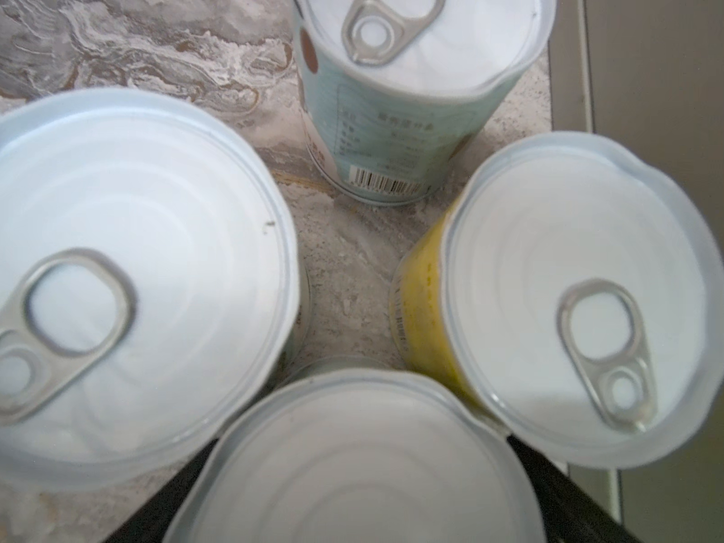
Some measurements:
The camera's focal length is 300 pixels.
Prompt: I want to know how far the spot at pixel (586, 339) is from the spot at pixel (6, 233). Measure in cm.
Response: 12.7 cm

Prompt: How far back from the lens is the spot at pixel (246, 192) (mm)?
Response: 68 mm

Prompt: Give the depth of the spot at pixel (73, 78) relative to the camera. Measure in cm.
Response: 13.3 cm

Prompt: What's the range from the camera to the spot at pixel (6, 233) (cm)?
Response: 6.2 cm

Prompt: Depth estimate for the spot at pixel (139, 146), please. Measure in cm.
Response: 6.8 cm

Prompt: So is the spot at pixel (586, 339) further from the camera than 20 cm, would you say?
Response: no

